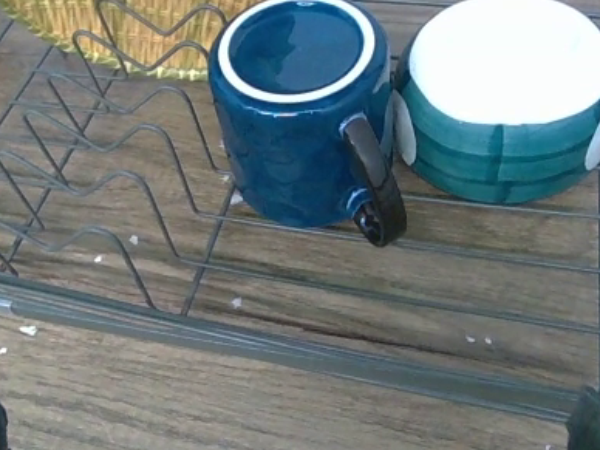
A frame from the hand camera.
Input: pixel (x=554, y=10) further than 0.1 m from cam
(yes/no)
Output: yes
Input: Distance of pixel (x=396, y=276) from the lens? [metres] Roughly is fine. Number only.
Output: 0.32
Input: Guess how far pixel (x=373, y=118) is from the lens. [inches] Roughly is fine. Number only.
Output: 11
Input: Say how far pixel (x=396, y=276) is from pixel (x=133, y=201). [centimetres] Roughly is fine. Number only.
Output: 16
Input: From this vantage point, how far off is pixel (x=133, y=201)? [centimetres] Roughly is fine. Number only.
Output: 36
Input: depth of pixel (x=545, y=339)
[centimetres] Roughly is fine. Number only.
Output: 29
